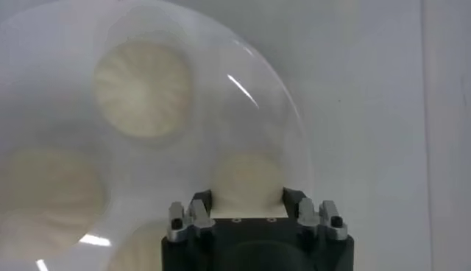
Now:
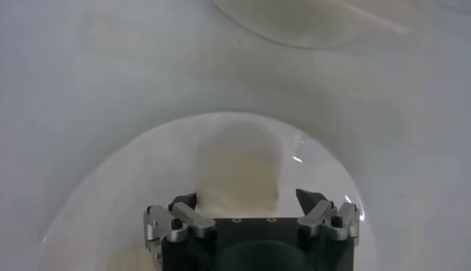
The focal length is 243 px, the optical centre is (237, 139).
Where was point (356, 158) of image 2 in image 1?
[287, 64]
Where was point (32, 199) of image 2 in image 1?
out of view
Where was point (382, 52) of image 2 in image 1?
out of view
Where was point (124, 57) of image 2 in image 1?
out of view
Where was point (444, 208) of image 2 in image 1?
[387, 116]
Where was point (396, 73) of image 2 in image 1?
out of view
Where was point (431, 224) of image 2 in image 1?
[375, 133]
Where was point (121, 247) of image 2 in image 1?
[5, 164]
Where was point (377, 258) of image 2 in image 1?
[320, 170]
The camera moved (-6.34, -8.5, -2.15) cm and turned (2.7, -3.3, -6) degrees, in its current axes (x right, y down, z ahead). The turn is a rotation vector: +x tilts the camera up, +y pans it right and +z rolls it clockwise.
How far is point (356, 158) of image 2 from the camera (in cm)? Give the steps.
Same point in image 1: (287, 64)
Lens distortion: small
Without the rotation = (287, 64) rotated by (-2.7, 3.3, 6) degrees = (308, 82)
Parallax in y = 82 - 158 = -76 px
Pixels from centre = 82 - 139 = -57 px
Depth = (focal length * move down - pixels from centre * move ahead) / parallax = (243 * (-8.5) - (-57) * (-2.15)) / (-76) = (-2065.5 - 122.55) / (-76) = -2188.05 / (-76) = 28.8 cm
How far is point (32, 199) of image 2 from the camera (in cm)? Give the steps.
Same point in image 1: out of view, so can't triangulate
Estimated depth ≈ 20.3 cm
